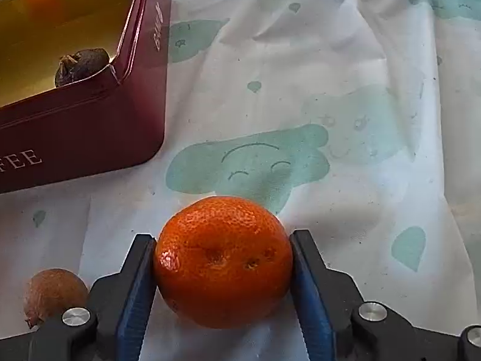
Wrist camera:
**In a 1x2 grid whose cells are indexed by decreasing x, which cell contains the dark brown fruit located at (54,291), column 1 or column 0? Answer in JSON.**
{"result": "column 1"}

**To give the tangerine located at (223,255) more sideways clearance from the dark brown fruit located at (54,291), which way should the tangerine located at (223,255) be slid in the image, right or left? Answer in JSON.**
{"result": "right"}

